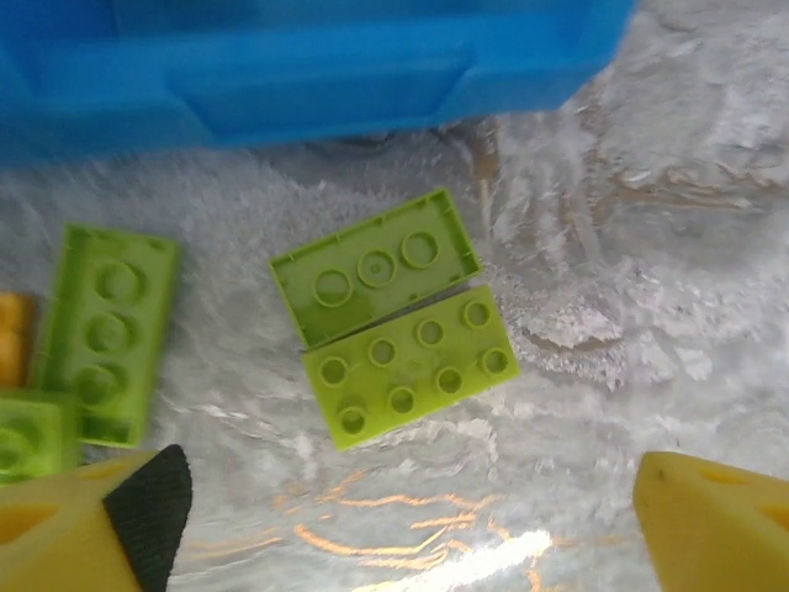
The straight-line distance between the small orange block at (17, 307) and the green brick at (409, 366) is 4.8 inches.
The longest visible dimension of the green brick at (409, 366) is 2.5 inches.
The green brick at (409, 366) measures 1.2 inches across.
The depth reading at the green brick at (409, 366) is 6.0 inches.
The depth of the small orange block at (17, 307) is 5.8 inches.
